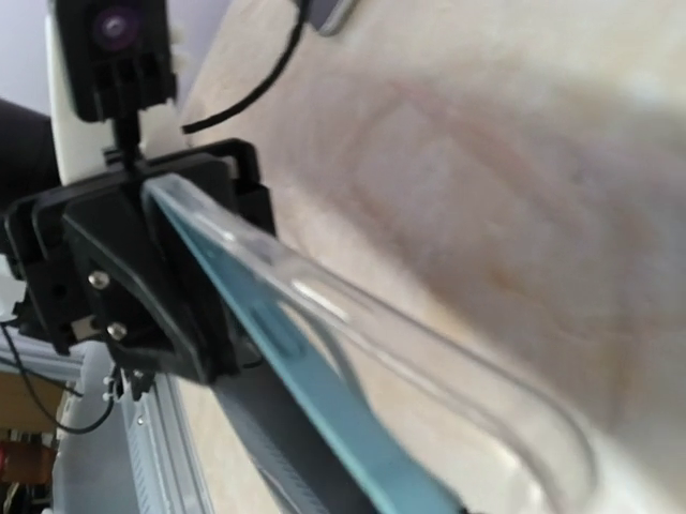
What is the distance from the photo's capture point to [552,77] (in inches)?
7.92

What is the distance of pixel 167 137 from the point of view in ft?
0.693

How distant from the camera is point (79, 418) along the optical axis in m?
0.758

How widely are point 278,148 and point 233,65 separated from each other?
0.192 meters

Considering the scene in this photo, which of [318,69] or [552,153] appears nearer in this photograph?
[552,153]

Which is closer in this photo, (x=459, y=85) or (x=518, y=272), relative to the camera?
(x=518, y=272)

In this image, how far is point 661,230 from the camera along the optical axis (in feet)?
0.502

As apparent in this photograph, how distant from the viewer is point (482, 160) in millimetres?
224

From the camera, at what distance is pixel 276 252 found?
114 mm

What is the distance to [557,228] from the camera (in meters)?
0.185

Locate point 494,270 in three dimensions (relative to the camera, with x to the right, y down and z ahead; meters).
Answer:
(0.060, 0.005, 0.206)

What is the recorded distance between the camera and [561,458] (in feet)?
0.527

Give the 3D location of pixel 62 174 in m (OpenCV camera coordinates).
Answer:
(-0.105, -0.032, 0.194)

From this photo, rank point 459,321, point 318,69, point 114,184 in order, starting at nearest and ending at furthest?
1. point 114,184
2. point 459,321
3. point 318,69

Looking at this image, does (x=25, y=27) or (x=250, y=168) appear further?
(x=25, y=27)

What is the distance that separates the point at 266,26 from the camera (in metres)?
0.484

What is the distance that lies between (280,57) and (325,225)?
19.3 centimetres

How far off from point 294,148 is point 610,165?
9.31 inches

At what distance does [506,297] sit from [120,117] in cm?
15.1

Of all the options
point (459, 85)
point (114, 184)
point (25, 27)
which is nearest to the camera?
point (114, 184)

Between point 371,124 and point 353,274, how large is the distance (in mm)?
86

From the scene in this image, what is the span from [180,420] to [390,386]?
258 millimetres

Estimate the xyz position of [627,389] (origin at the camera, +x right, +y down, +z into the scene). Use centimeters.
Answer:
(8.7, 4.0, 15.1)
